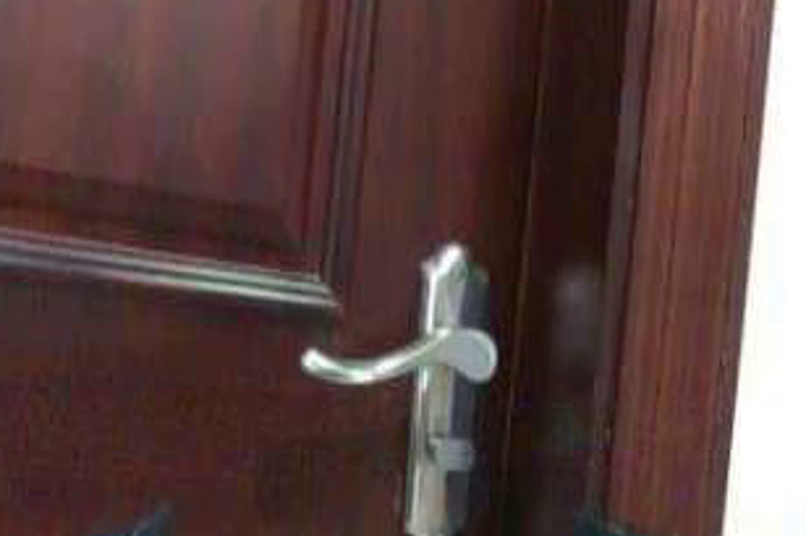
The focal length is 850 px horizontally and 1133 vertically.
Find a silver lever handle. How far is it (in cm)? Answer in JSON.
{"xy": [464, 351], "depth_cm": 50.8}
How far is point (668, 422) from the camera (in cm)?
46.4
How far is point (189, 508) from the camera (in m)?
0.521
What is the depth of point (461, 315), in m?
0.546
